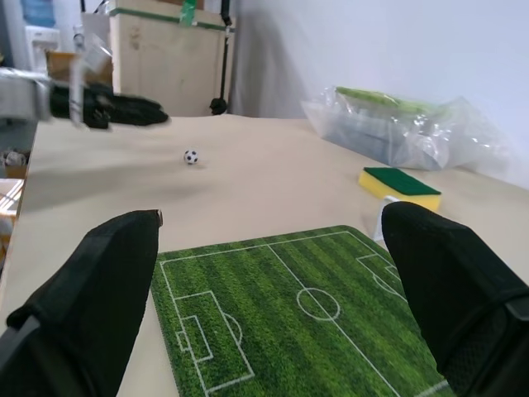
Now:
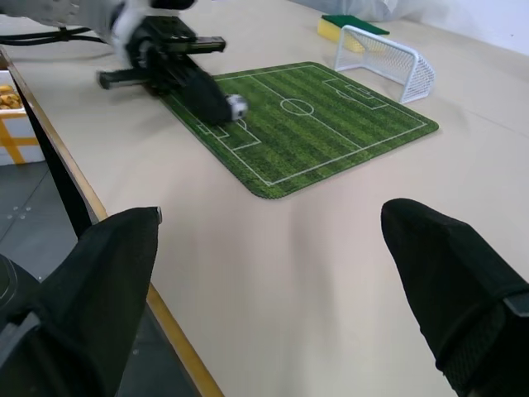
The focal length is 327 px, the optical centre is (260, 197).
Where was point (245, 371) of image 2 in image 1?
out of view
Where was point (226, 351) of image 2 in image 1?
out of view
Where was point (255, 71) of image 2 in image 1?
[277, 238]
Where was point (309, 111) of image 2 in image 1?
[333, 313]
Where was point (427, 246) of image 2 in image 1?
on the gripper
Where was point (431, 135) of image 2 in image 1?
hidden
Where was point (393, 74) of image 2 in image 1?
hidden
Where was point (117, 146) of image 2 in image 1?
hidden
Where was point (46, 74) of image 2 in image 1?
[43, 230]
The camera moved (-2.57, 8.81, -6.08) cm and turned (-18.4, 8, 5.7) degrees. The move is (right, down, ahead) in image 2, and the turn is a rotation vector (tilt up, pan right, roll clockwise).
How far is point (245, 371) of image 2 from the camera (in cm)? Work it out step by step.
Match in image 1: out of view, so can't triangulate
Depth by eye: about 13.7 cm
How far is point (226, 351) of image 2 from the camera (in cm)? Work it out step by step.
Match in image 1: out of view, so can't triangulate
Depth by eye: about 14.3 cm
